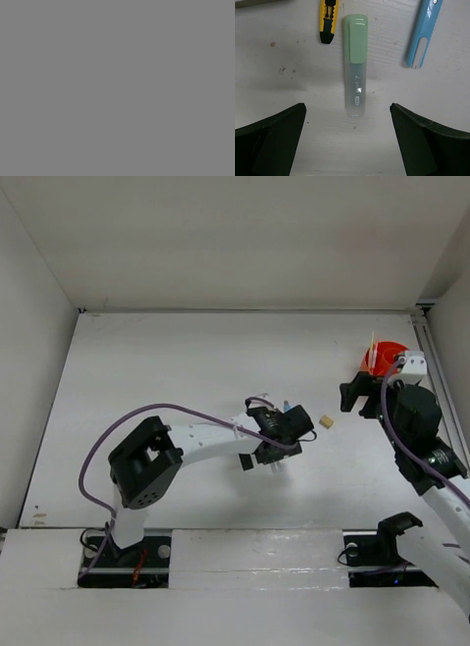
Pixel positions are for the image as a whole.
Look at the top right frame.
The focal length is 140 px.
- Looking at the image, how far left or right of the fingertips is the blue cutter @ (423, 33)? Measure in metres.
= right: 0.078
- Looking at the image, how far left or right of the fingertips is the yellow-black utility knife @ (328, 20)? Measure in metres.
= left: 0.017
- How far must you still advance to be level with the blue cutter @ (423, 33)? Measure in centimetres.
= 5.6
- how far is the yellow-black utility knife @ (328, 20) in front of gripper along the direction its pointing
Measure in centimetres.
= 5.1
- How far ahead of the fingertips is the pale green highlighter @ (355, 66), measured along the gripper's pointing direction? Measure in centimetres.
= 3.2
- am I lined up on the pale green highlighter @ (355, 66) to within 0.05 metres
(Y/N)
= Y.
